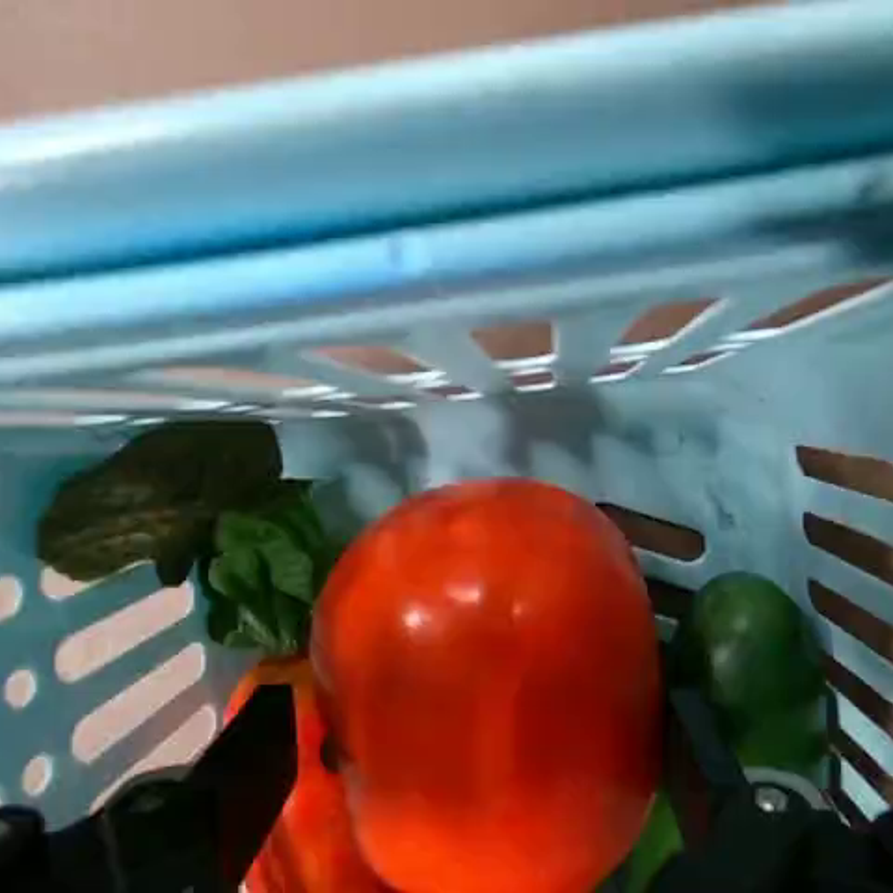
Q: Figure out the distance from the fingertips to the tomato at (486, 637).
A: Roughly 4.1 cm.
